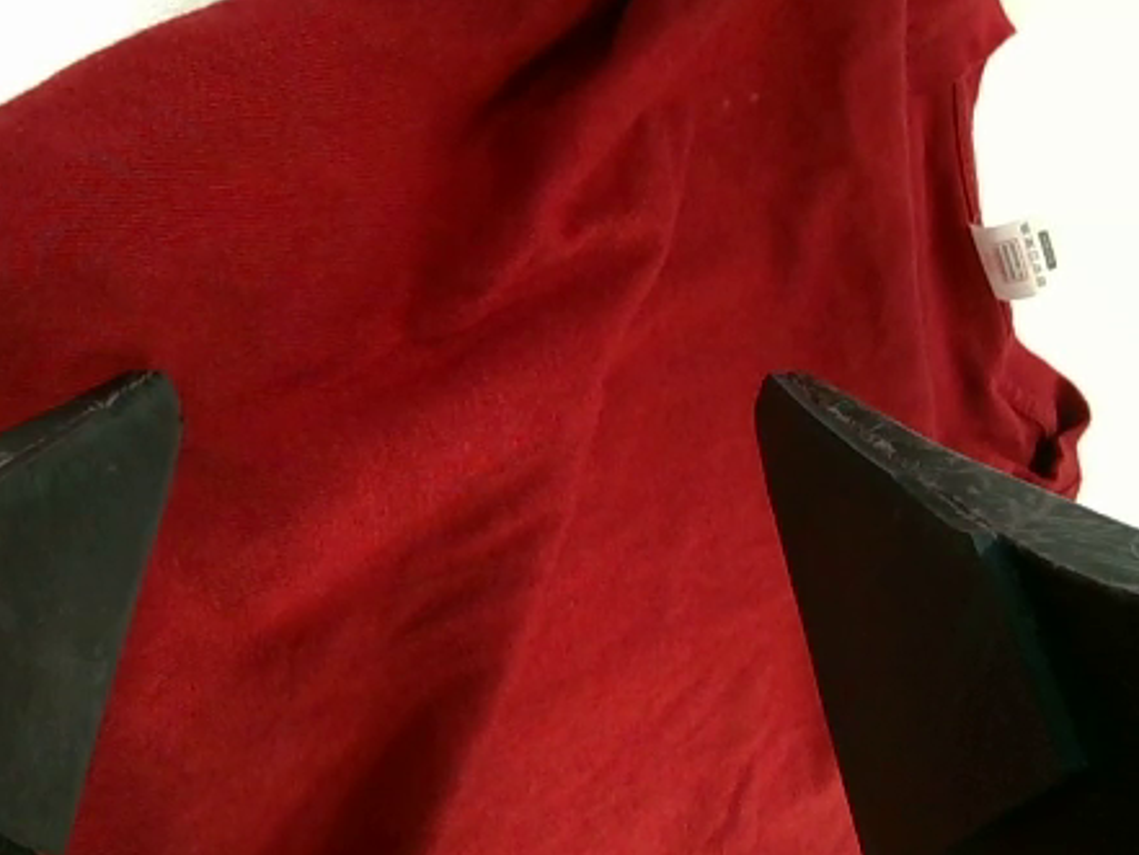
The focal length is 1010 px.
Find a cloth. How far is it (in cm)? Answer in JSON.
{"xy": [468, 215], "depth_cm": 17.4}
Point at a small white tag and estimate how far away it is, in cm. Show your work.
Pixel: (1018, 254)
Opposite edges: (1010, 222), (1023, 299)
Size in pixels = sqrt((1023 - 1010)**2 + (299 - 222)**2) = 78 px
True size ~ 2.4 cm
Distance from the camera = focal length * true size / size in pixels = 1010 * 2.4 / 78 = 31.1 cm
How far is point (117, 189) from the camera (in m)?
0.14
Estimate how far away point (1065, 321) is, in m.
0.38
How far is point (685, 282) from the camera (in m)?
0.23
